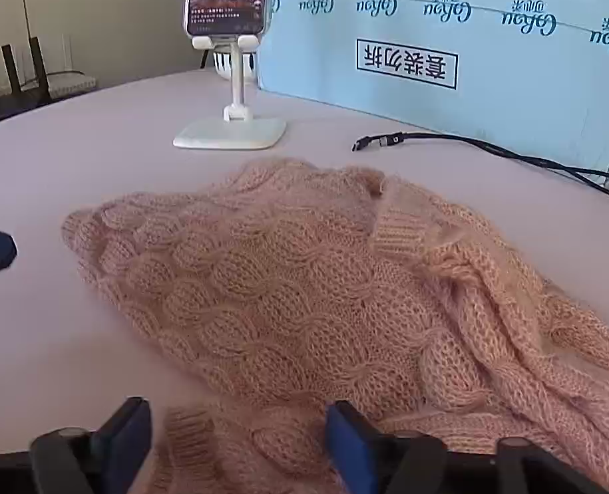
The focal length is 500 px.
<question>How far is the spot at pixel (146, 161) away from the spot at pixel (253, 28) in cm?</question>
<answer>15.5 cm.</answer>
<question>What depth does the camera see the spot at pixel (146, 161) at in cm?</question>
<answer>42.5 cm.</answer>
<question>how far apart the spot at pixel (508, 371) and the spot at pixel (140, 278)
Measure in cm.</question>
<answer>16.1 cm.</answer>
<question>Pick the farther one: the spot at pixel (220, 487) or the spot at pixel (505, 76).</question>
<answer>The spot at pixel (505, 76).</answer>
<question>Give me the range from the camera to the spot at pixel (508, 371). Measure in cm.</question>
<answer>15.1 cm.</answer>
